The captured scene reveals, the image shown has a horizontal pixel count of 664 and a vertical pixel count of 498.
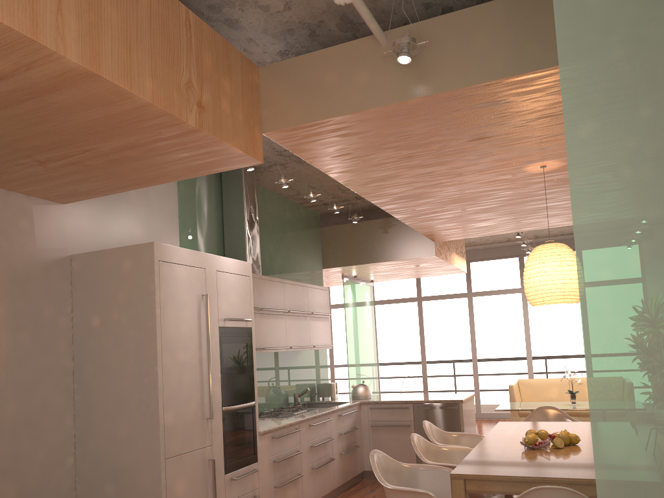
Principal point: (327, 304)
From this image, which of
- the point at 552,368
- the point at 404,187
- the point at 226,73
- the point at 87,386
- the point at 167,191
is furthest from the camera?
the point at 552,368

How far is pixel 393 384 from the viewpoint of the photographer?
1189 centimetres

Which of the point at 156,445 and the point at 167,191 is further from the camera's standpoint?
the point at 167,191

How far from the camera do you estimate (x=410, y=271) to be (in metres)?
8.56

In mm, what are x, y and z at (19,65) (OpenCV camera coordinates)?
(-1114, -866, 2071)

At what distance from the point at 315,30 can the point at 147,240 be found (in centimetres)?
220

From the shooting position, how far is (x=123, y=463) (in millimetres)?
3668

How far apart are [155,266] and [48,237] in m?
0.79

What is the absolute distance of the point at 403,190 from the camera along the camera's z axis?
4683 millimetres

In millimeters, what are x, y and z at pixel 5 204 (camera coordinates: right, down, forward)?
(-1980, -614, 3516)

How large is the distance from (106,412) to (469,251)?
8881mm

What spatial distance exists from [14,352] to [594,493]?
11.1ft

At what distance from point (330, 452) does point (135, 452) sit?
262 cm

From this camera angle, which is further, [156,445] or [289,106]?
[156,445]

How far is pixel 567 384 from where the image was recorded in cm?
943

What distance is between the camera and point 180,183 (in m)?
5.10

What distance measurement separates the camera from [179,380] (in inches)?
149

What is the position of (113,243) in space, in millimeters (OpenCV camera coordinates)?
(-1617, -460, 4313)

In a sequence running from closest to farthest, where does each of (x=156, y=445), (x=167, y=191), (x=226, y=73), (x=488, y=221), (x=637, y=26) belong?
(x=637, y=26)
(x=226, y=73)
(x=156, y=445)
(x=167, y=191)
(x=488, y=221)

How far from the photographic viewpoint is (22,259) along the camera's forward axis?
141 inches

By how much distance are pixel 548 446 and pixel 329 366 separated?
8821mm

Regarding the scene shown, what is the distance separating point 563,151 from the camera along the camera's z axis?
3917mm

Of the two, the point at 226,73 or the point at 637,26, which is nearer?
the point at 637,26
